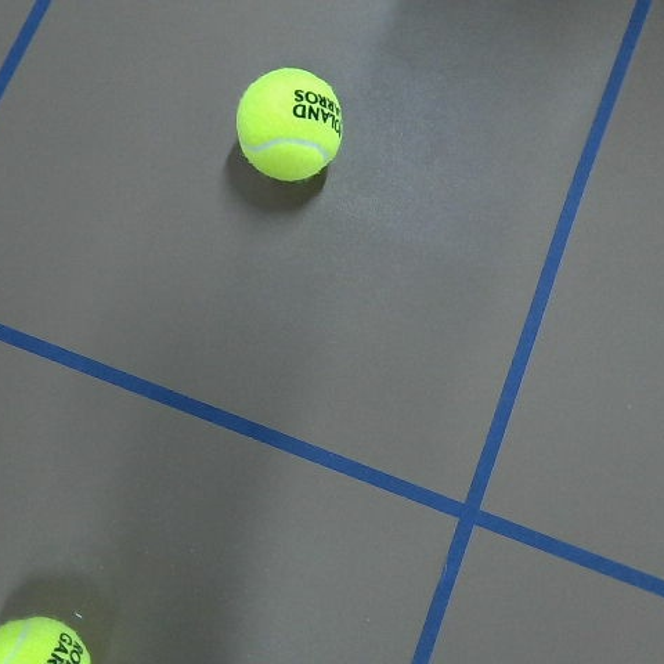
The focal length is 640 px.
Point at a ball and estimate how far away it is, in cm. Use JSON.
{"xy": [289, 125], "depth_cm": 38.0}
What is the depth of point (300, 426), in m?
0.41
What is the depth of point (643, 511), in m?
0.41
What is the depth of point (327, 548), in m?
0.40
